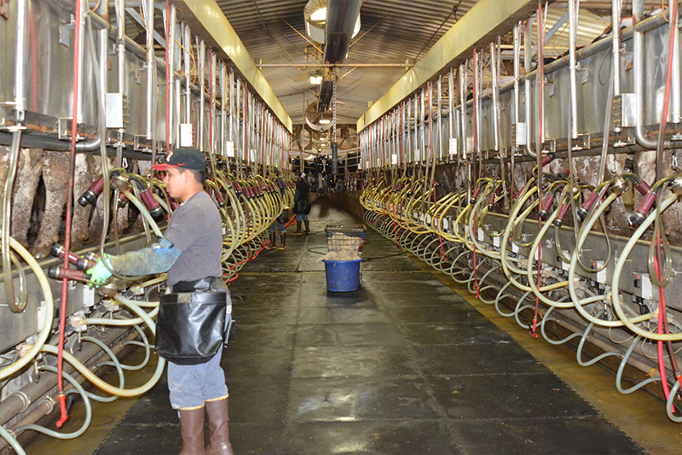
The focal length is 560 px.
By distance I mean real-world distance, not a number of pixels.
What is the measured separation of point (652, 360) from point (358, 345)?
89.3 inches

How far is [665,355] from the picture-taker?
12.3 feet

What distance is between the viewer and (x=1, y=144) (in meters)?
2.84

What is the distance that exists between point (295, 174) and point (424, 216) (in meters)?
14.2

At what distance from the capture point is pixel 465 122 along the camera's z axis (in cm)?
678

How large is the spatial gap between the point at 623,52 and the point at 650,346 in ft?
6.55

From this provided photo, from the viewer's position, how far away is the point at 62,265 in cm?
324

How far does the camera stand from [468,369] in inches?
167

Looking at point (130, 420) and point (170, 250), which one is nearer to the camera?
point (170, 250)

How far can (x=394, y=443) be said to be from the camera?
306cm

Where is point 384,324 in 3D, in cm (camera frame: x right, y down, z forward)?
(44, 97, 559)

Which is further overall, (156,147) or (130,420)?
(156,147)

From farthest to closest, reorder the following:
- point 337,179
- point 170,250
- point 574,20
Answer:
1. point 337,179
2. point 574,20
3. point 170,250

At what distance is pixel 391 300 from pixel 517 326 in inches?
65.9

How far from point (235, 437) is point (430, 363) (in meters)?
1.80

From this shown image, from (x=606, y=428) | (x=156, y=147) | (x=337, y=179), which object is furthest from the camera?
(x=337, y=179)

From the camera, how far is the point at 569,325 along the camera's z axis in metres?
4.95

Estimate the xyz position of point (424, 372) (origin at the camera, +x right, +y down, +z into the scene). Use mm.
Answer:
(631, 1090, 4188)

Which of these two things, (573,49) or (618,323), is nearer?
(618,323)

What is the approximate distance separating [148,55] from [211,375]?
2612 mm

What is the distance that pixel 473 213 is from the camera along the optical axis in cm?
590

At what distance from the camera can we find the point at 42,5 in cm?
291

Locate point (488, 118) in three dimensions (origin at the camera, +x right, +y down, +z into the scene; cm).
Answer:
(171, -127, 647)
